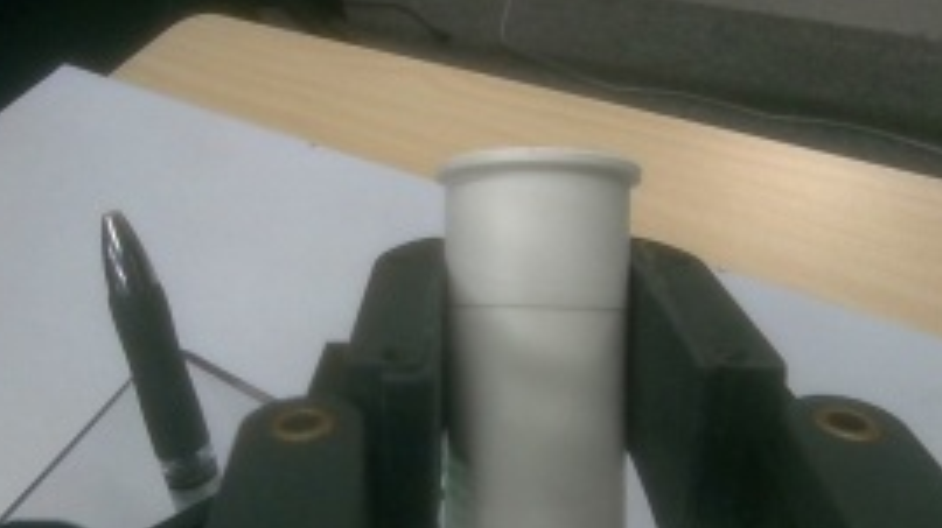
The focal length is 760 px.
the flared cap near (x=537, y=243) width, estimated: 2 centimetres
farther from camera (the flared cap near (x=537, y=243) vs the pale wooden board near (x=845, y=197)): the pale wooden board
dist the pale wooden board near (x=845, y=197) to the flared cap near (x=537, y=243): 30 centimetres
